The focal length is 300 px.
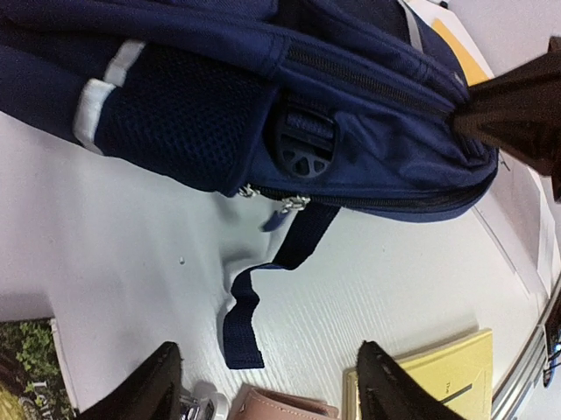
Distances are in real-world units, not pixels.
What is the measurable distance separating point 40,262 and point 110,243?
0.053 m

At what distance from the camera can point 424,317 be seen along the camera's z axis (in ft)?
0.848

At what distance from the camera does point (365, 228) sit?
0.256m

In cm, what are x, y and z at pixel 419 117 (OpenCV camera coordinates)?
(8.0, -4.8, 14.6)

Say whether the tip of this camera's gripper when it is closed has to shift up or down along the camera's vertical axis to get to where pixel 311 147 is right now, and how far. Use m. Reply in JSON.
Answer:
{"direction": "up", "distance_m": 0.079}

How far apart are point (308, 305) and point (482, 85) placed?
0.195 metres

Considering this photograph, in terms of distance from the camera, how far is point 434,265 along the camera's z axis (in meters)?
0.280

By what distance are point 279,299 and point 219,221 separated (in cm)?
7.1

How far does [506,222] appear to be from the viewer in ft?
1.016

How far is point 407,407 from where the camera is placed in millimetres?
55

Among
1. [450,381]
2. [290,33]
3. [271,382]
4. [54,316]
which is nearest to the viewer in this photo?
[290,33]

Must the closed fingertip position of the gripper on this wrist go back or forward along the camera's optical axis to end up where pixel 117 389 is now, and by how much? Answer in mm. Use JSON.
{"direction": "back", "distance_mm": 35}

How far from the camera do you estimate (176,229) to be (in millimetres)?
197

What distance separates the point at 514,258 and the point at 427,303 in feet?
0.706

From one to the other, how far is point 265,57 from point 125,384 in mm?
131

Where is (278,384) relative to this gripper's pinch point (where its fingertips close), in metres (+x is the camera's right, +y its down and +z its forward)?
(0.003, 0.080, 0.098)

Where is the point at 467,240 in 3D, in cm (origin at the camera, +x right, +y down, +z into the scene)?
(24.1, 4.4, 31.5)

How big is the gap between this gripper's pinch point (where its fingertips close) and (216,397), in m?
0.104

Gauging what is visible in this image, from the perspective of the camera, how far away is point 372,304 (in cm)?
23.9

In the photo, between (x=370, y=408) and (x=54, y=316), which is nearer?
(x=370, y=408)

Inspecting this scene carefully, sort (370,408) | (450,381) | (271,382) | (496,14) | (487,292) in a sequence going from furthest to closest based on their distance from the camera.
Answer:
(496,14)
(487,292)
(450,381)
(271,382)
(370,408)

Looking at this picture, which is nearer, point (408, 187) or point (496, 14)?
point (408, 187)

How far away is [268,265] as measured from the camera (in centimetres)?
20.5

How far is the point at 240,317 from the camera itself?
188mm

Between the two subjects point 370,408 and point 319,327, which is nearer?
point 370,408

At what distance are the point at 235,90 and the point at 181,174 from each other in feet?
0.152

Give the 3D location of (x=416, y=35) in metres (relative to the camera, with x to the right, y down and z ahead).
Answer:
(0.128, -0.151, 0.216)
